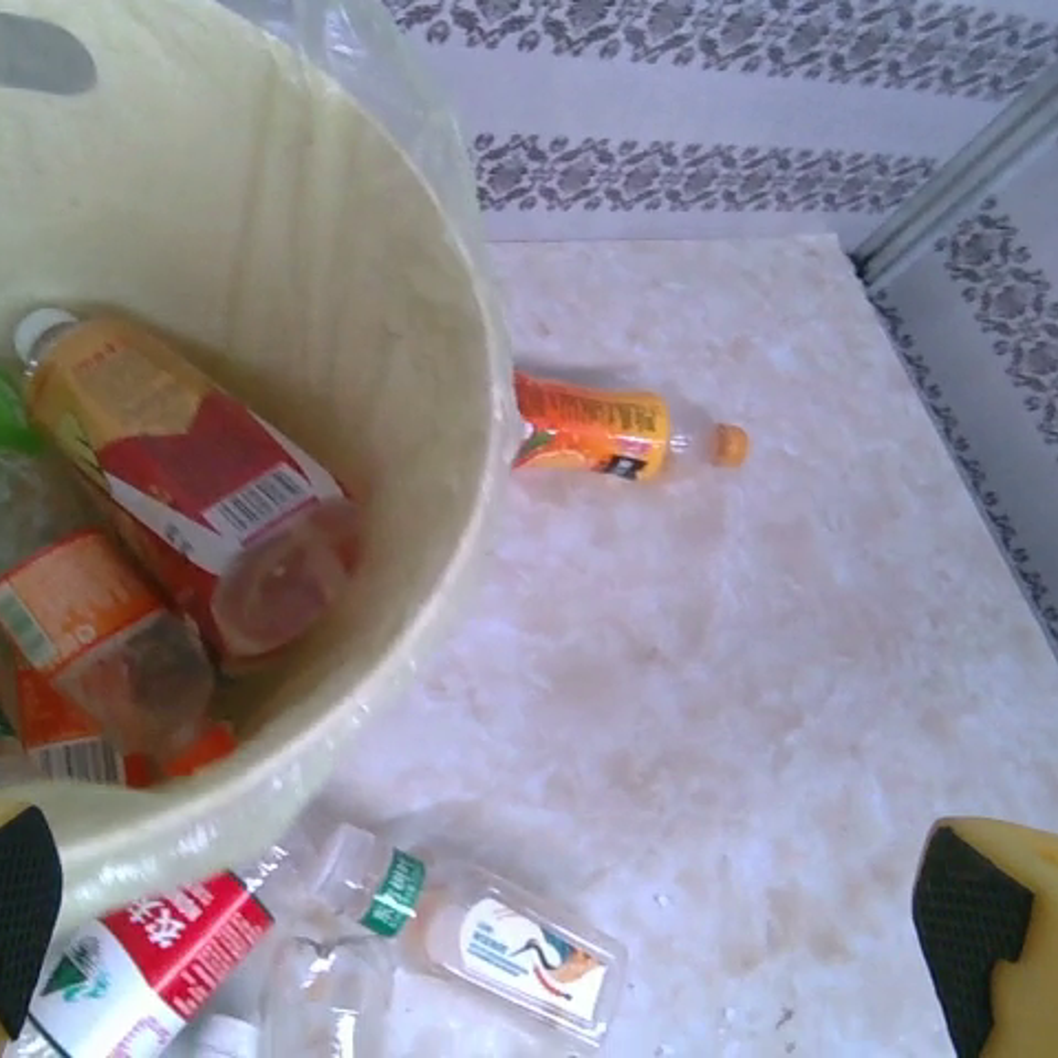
Q1. Hey, how wide's the bottle located at x=232, y=516?
A: 2.4 inches
B: 4.8 inches
A1. A

Q2. Which would the camera see as farther away: the bottle located at x=232, y=516 or the red label located at x=188, y=937?
A: the red label
B: the bottle
A2. A

